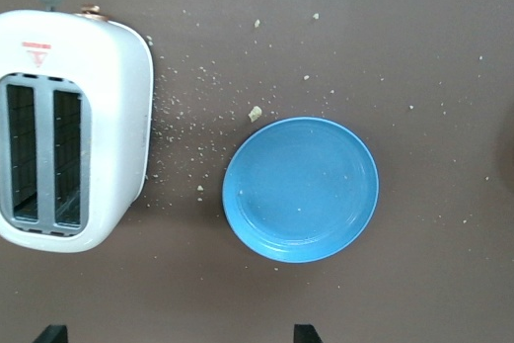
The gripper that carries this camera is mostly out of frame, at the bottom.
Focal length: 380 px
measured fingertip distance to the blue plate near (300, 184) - 37.2 cm
